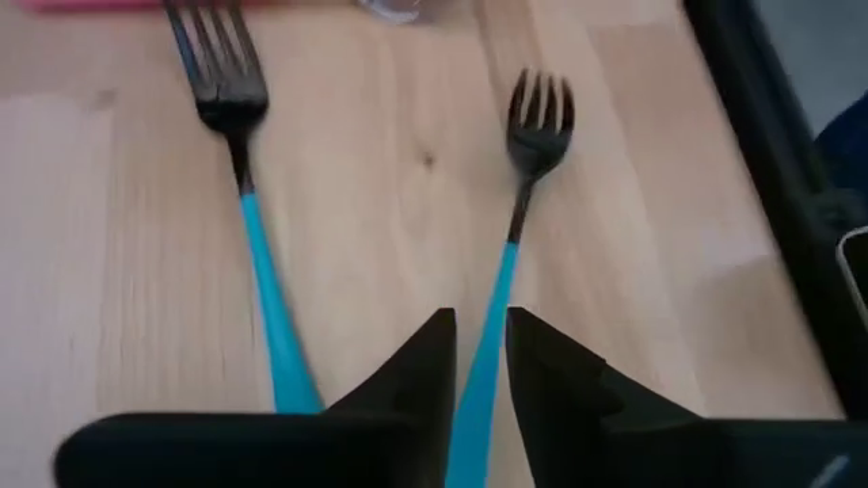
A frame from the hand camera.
**Would the horizontal pixel coordinate of the centre be larger than that of the blue-handled metal fork at pixel (224, 69)?**
yes

**Would taping a card over the left half of the image leave the blue-handled metal fork at pixel (224, 69) mostly uncovered?**
no

